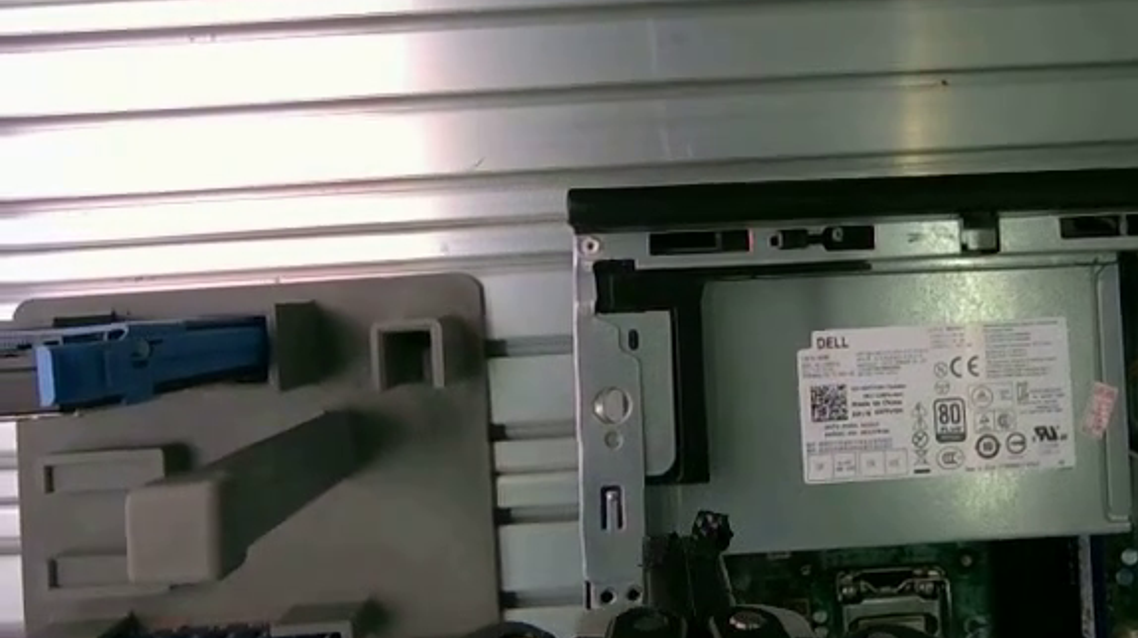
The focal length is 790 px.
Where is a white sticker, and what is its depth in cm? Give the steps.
Location: (940, 399)
Endpoints: (802, 408), (1071, 392)
Size in pixels = sqrt((1071 - 802)^2 + (408 - 392)^2) = 269 px
True size ≈ 7.6 cm
Distance from the camera = focal length * true size / size in pixels = 790 * 7.6 / 269 = 22.3 cm
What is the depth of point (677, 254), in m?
0.208
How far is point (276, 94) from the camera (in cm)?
37.4
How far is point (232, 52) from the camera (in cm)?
37.4
